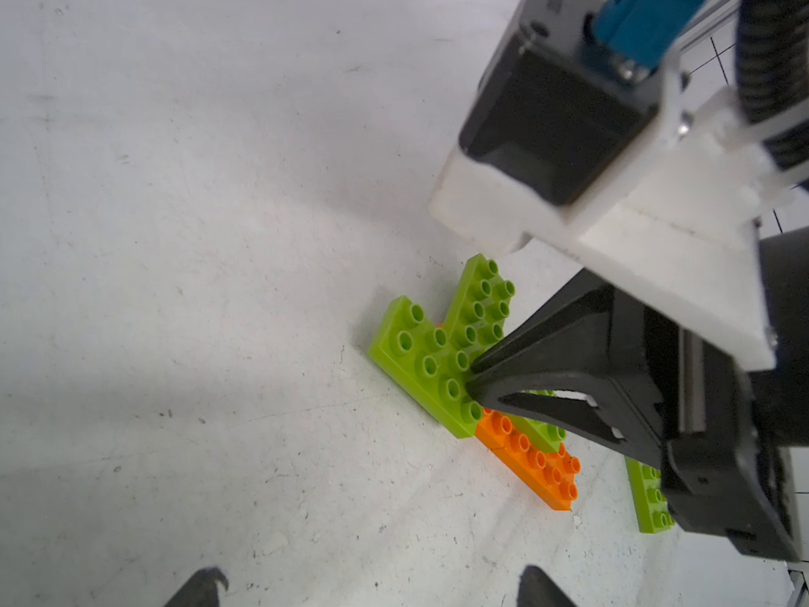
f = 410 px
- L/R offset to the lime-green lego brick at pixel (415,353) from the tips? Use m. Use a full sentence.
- With respect to the gripper tips, the lateral displacement of the lime-green lego brick at pixel (415,353) is 0.030 m right.
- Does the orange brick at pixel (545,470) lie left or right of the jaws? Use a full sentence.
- To bring the tool in line with the orange brick at pixel (545,470), nudge it right.
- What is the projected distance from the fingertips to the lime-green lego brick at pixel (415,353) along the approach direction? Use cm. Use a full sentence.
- The gripper's remaining advance to be level with the lime-green lego brick at pixel (415,353) is 9.9 cm.
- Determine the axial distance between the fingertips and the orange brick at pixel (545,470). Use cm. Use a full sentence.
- The along-axis distance from the fingertips to the orange brick at pixel (545,470) works out to 11.4 cm.
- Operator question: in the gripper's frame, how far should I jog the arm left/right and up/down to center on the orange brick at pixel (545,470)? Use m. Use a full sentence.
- In the gripper's own frame, pointing the fingers straight at the orange brick at pixel (545,470) calls for a shift of 0.111 m right and 0.072 m down.
